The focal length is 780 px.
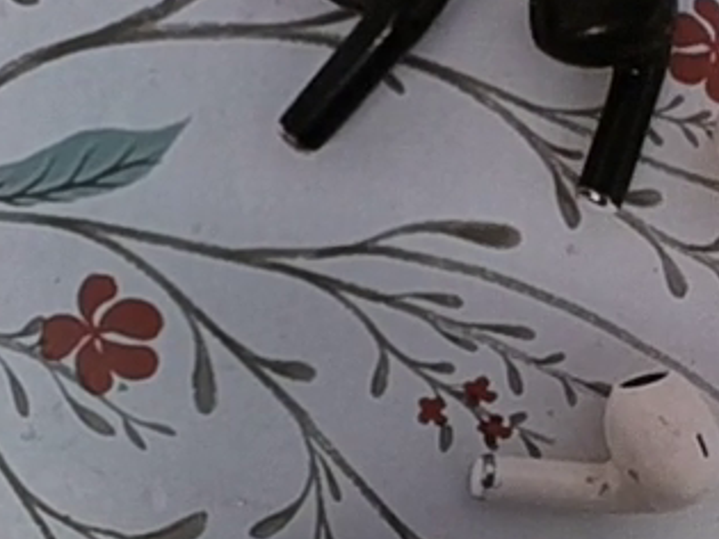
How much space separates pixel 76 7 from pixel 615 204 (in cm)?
7.1

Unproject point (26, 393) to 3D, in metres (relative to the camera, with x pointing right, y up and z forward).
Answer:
(-0.043, -0.016, 0.093)

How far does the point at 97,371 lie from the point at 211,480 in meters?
0.020

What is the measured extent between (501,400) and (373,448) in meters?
0.017

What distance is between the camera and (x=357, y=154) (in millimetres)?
93

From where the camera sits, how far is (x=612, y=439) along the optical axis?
3.53 inches

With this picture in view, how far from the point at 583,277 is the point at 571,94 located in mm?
23

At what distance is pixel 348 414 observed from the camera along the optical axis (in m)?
0.096

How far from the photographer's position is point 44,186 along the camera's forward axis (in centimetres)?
9.2

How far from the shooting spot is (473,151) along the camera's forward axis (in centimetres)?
9.4

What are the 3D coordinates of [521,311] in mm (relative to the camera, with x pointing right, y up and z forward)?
(20, -5, 96)

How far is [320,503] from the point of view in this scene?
0.096 m

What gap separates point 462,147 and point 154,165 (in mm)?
38

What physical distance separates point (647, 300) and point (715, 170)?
0.020 meters

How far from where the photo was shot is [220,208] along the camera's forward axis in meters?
0.093

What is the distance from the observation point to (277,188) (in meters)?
0.093

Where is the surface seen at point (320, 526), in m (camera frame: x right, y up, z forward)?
(-0.005, -0.033, 0.097)

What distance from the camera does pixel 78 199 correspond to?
9.2cm
